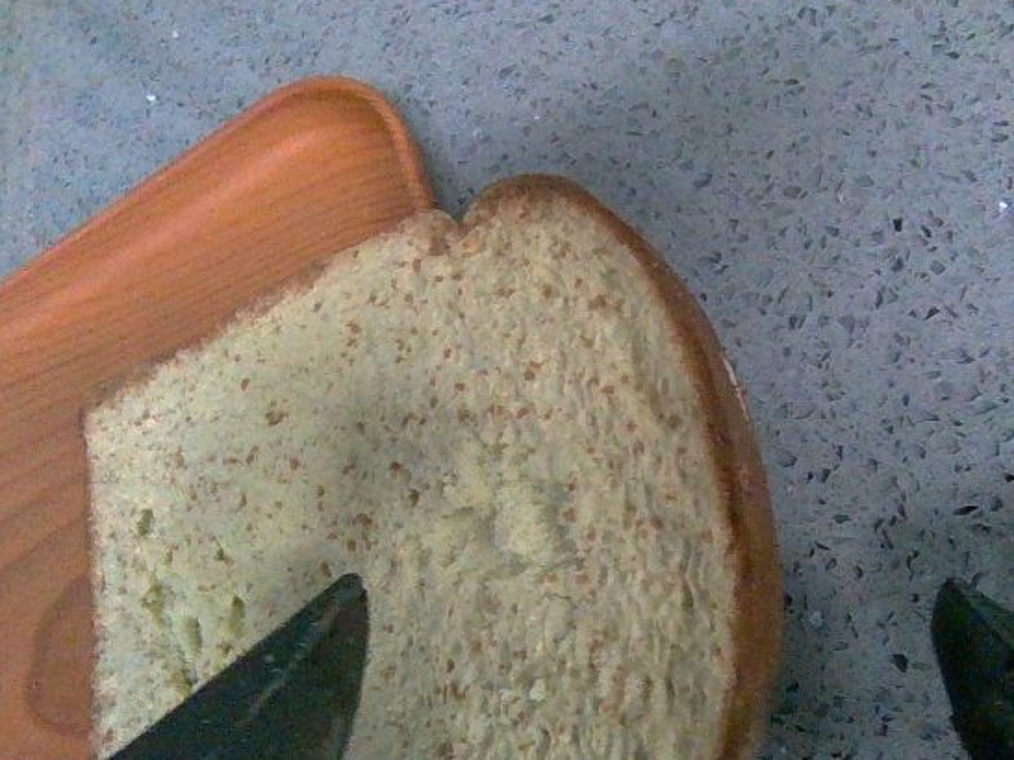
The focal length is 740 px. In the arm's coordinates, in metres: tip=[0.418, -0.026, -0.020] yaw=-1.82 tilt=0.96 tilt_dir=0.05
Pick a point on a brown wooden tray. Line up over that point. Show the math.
Brown wooden tray: pixel (164, 240)
Where the gripper would land: (649, 598)
Error right in the picture ≈ -0.137 m
Error up in the picture ≈ 0.101 m
Picture right, in the arm's axes = (cos(yaw), sin(yaw)) = (cos(-1.82), sin(-1.82)) = (-0.247, -0.969)
Picture up, in the arm's axes = (-sin(yaw), cos(yaw)) = (0.969, -0.247)
Move = error right × picture right + error up × picture up = -0.137 × (-0.247, -0.969) + 0.101 × (0.969, -0.247) = (0.132, 0.108) m
Goal = tip + move = (0.418, -0.026) + (0.132, 0.108) = (0.550, 0.082) m
Length of the move = √(0.132² + 0.108²) = 0.171 m
Lined up before the move (within 0.02 m)? 0.171 ≥ 0.02, so no
